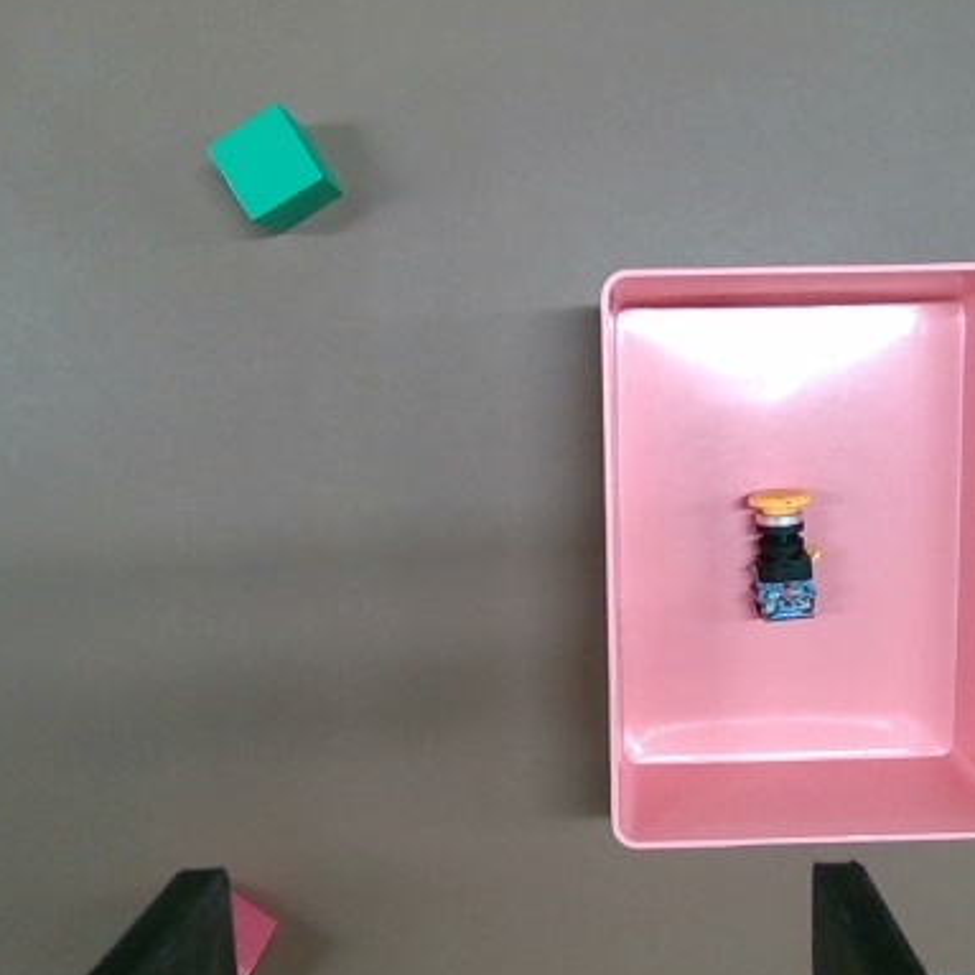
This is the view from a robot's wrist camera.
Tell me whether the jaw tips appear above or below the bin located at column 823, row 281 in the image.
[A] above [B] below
[B]
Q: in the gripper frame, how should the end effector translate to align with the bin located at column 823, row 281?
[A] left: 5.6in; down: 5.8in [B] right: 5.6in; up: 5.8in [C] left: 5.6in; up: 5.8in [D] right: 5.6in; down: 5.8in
[B]
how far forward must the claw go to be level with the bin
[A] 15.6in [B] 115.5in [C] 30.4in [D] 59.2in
[A]
